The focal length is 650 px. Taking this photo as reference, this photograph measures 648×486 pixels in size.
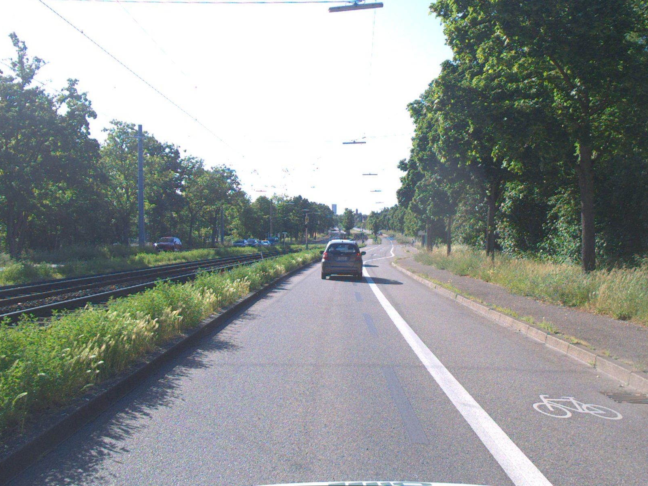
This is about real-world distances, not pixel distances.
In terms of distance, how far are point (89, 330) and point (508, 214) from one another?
109ft

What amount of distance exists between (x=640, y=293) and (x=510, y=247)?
90.1ft

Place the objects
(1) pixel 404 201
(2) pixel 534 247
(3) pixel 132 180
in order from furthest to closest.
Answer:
1. (3) pixel 132 180
2. (1) pixel 404 201
3. (2) pixel 534 247

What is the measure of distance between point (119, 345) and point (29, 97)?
33034 millimetres

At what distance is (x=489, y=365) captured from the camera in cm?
830

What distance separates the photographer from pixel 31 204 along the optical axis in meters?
35.6

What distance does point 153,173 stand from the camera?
237 feet

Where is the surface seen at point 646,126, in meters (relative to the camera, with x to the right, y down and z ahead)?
(7.31, -2.52, 14.57)

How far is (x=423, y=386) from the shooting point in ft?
23.1

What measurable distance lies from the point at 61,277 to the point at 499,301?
1553cm

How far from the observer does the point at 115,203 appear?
69.3 m

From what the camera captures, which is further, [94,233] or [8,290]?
[94,233]

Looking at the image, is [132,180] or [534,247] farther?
[132,180]

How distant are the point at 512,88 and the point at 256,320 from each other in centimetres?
756

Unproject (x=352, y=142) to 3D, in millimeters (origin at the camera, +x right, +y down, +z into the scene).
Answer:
(1967, -6521, 44526)

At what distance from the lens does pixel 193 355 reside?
341 inches

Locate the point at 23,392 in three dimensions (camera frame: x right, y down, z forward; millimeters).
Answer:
(-2259, 1070, 5011)

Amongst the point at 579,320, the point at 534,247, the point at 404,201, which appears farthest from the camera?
the point at 404,201

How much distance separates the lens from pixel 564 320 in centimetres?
1183

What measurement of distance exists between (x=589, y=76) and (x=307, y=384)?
10691 mm

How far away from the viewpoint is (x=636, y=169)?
23.1 m

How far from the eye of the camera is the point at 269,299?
1685 centimetres
